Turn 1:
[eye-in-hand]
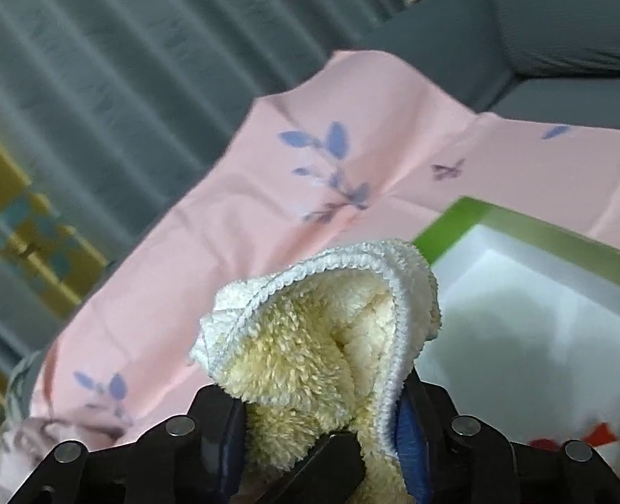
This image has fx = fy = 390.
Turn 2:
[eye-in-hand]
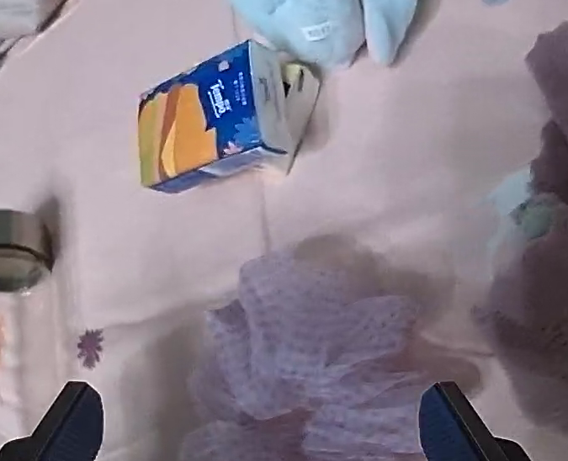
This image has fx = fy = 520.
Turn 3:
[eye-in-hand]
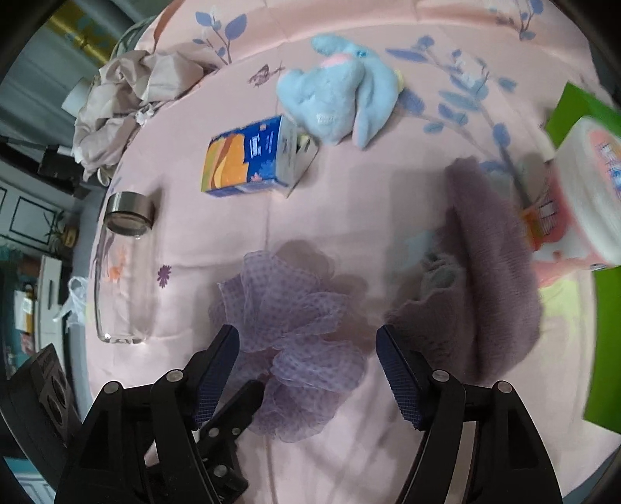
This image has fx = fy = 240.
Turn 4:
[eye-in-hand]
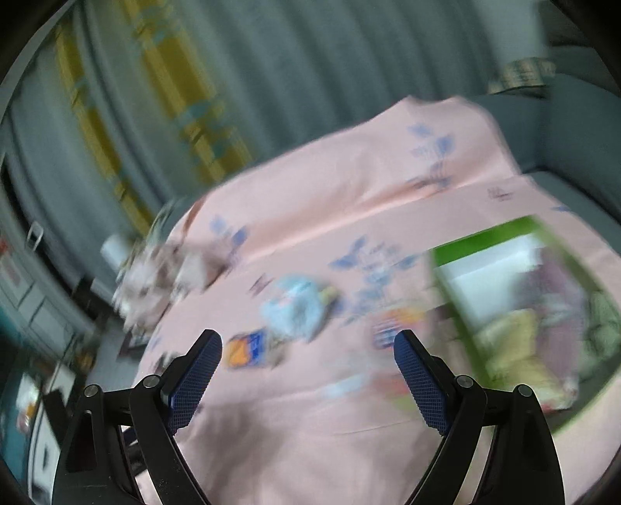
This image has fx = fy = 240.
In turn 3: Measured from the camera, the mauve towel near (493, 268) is 4.0 inches away.
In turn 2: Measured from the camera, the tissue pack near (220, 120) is 8.6 inches away.
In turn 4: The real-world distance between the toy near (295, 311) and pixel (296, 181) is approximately 14.6 inches.
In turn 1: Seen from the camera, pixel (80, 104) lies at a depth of 34.8 inches.
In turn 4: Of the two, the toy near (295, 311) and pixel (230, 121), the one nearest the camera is the toy near (295, 311).
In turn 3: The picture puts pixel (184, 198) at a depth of 9.2 inches.
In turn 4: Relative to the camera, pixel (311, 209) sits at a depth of 23.2 inches.
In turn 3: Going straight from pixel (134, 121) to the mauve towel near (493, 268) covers 23.2 inches.
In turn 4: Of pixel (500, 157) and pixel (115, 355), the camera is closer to pixel (500, 157).
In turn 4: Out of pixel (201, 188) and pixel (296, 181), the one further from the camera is pixel (201, 188).
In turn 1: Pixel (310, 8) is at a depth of 40.4 inches.
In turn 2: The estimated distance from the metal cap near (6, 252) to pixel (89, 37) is 8.2 inches.
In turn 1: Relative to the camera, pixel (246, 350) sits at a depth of 3.8 inches.
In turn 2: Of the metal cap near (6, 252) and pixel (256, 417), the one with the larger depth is the metal cap near (6, 252).
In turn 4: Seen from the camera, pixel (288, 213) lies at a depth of 23.5 inches.
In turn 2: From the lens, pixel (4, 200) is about 15.2 inches away.
